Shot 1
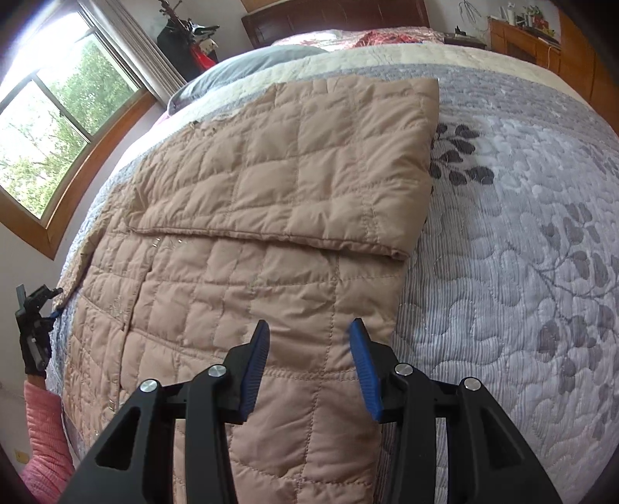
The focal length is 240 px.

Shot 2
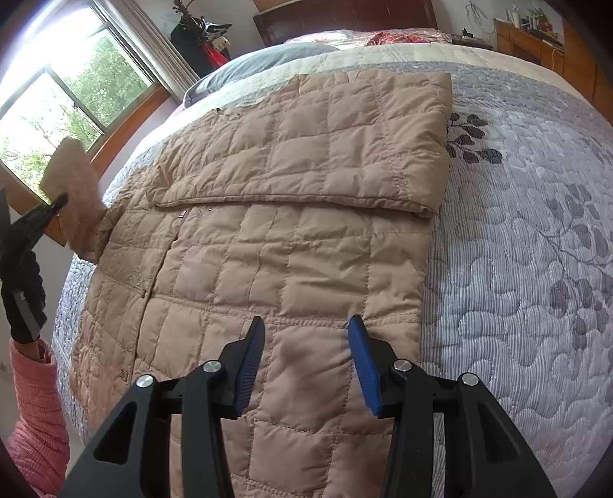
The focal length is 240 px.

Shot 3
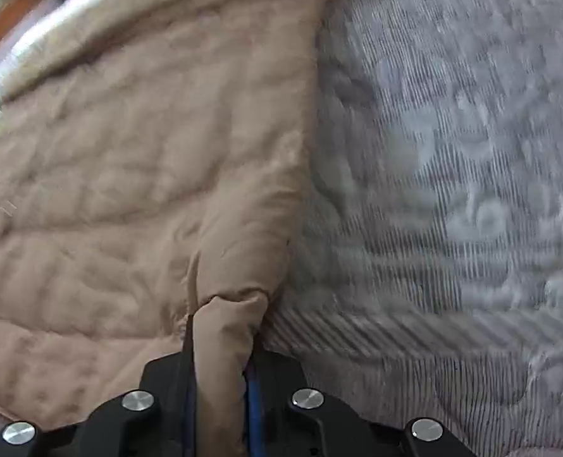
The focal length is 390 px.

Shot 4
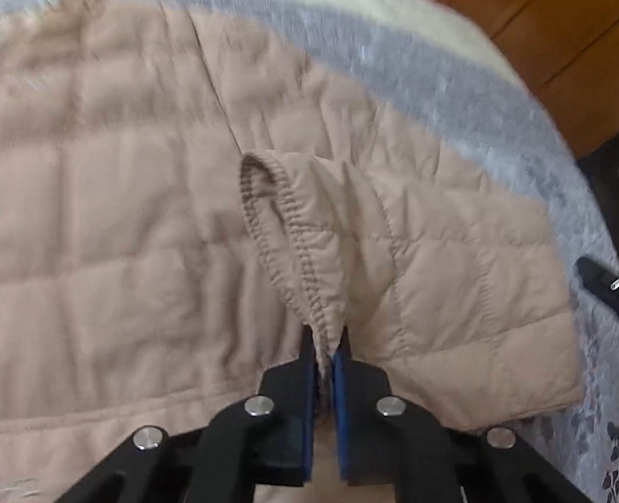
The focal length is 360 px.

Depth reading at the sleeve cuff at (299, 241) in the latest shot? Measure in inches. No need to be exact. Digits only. 5
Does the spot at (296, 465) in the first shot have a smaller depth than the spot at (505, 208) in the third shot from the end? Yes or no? yes
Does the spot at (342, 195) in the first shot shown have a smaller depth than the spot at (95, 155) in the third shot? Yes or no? yes
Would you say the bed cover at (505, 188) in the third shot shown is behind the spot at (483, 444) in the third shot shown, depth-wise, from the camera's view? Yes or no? yes
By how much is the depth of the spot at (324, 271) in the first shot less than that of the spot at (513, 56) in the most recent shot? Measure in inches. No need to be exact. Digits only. 45
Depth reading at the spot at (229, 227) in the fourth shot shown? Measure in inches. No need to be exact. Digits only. 6
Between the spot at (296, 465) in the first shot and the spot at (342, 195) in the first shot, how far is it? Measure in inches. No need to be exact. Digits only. 6
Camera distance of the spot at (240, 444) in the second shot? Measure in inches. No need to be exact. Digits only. 4
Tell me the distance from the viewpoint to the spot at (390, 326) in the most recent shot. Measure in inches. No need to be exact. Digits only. 6
